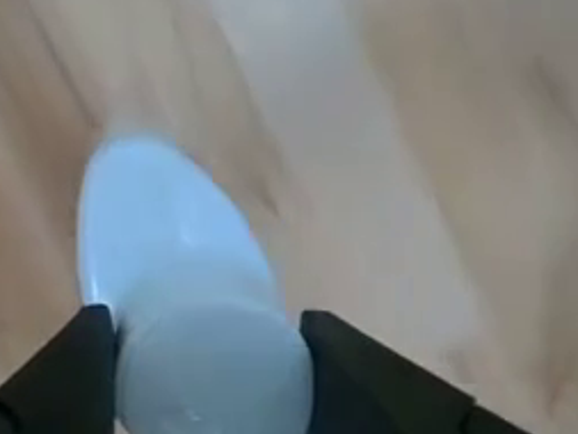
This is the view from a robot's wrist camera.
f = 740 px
range offset point [243, 151] behind point [225, 277]: 0.171 meters
viewer distance to point [533, 252]: 0.299 meters
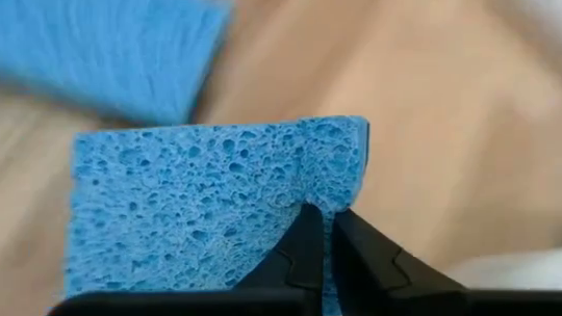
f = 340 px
range offset point [488, 139] behind point [70, 18]: 0.057 meters
viewer distance to the blue sponge at [214, 208]: 0.112 meters
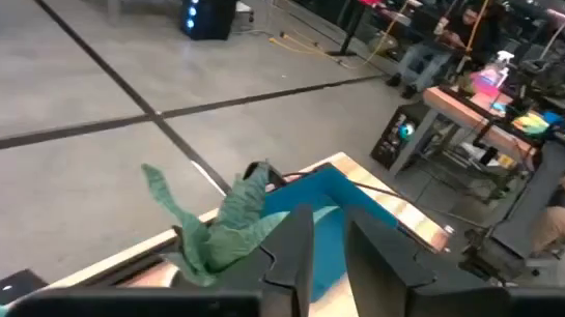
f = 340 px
range offset point [201, 68] behind point [536, 80]: 1.506 meters
viewer distance to point [475, 33]: 3.633 meters
